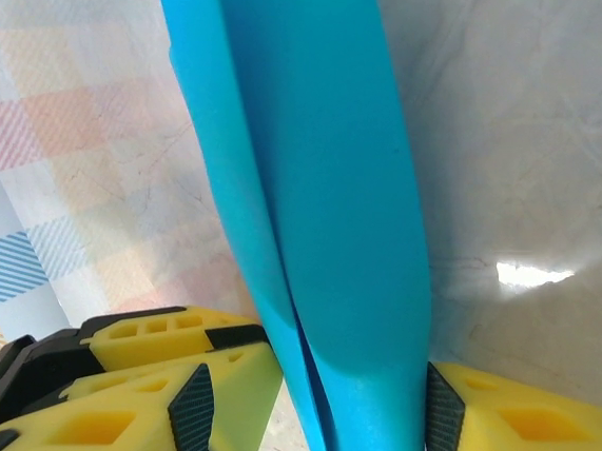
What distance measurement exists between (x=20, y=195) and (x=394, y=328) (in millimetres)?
504

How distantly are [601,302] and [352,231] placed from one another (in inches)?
1.70

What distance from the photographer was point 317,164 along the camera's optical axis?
0.234ft

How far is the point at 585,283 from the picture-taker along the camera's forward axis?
0.224 feet

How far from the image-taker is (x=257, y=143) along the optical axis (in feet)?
0.243

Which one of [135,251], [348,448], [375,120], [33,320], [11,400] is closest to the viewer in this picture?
[375,120]

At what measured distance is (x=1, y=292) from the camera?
1.920 ft

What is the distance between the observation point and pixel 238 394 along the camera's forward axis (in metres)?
0.126

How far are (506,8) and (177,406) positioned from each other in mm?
84

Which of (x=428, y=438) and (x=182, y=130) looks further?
(x=182, y=130)

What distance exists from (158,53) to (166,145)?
0.114 ft

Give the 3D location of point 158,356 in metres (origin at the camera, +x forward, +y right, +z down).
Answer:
(0.152, -0.052, 0.048)

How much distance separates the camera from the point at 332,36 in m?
0.065

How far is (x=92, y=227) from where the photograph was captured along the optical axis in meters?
0.289

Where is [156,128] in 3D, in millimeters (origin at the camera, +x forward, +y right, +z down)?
(159, -55, -37)

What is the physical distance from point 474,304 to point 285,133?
0.174 feet

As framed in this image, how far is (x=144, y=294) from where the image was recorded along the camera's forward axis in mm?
259

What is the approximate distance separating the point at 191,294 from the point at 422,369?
0.466ft

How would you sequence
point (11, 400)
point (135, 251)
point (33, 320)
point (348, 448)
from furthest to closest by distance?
point (33, 320) > point (135, 251) > point (11, 400) > point (348, 448)

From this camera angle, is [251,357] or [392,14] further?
[251,357]

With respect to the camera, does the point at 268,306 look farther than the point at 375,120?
Yes

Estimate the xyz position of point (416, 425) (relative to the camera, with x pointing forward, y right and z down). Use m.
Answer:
(0.088, 0.025, 0.043)

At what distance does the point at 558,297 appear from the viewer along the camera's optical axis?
0.239 ft
